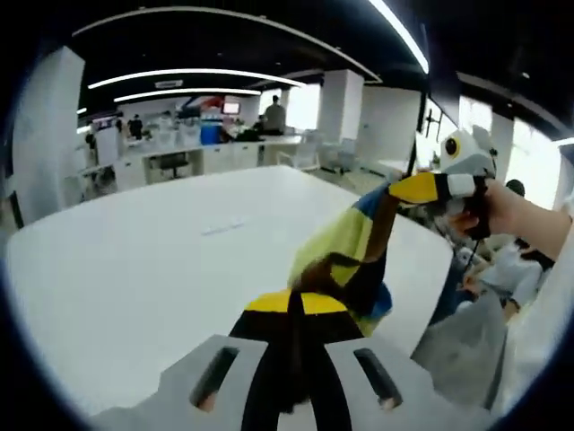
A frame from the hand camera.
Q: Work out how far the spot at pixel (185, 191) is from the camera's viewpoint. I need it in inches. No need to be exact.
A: 31 inches
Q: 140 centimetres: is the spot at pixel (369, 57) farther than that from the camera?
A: Yes
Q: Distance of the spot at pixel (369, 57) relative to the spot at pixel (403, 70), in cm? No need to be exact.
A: 86 centimetres
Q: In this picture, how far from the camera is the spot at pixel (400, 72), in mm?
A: 2985 millimetres
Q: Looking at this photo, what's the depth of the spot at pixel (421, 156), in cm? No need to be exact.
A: 78 centimetres
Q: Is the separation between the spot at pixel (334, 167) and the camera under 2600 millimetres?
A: No
